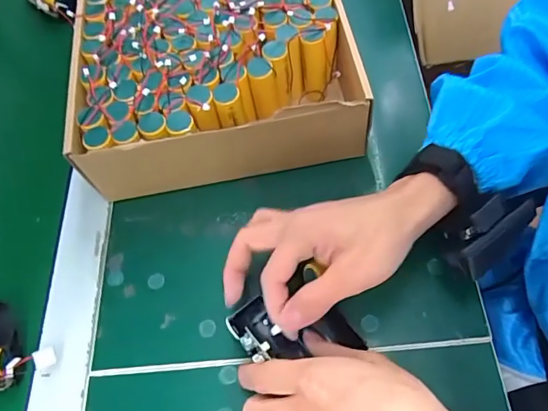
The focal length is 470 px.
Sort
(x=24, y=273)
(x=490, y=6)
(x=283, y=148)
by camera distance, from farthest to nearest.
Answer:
(x=24, y=273)
(x=490, y=6)
(x=283, y=148)

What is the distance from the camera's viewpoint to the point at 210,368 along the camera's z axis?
1.145 ft

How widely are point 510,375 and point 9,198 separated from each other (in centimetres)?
88.5

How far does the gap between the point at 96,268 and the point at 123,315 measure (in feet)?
0.160

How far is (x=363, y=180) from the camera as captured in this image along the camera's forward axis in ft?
1.365

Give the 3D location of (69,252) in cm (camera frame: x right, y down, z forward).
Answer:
(-17.4, 4.0, 40.7)

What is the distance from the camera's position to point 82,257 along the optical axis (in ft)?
1.323

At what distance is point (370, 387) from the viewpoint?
256mm

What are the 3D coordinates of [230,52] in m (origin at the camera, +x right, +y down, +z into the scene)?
(-0.036, -0.129, 0.403)

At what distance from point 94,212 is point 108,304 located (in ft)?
0.287

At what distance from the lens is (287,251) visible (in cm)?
30.1

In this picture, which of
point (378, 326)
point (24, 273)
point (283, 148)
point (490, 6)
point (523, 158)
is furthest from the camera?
point (24, 273)

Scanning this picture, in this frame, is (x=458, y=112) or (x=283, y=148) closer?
(x=458, y=112)

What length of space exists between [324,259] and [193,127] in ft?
0.496

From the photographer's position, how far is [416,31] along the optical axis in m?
0.488

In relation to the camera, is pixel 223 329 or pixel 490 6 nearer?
pixel 223 329

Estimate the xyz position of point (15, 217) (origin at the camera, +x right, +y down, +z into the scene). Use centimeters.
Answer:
(-49.8, 2.3, 92.8)

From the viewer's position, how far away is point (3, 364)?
1.138ft

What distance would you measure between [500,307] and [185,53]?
1.177 feet

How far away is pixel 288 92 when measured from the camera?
43.9cm

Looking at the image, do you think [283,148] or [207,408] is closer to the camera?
[207,408]

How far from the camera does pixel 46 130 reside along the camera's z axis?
868mm

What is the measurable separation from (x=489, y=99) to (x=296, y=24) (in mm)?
178
